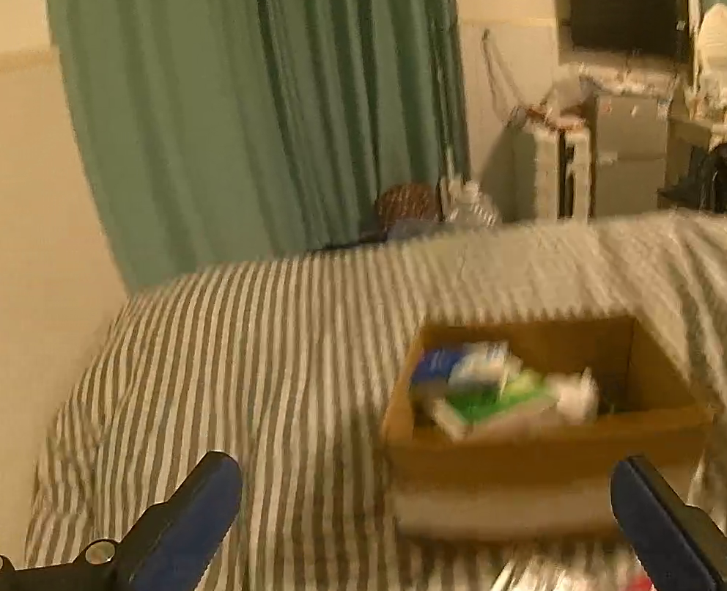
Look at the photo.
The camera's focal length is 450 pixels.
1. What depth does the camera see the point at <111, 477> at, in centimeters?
Close to 37.3cm.
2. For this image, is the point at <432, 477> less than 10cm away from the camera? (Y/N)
N
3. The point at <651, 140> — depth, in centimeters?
Its depth is about 163.3cm.
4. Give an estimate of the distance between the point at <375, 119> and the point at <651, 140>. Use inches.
52.8in
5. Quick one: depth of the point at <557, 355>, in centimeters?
I'd say 39.0cm.
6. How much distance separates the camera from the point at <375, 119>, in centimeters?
That's 218.1cm.
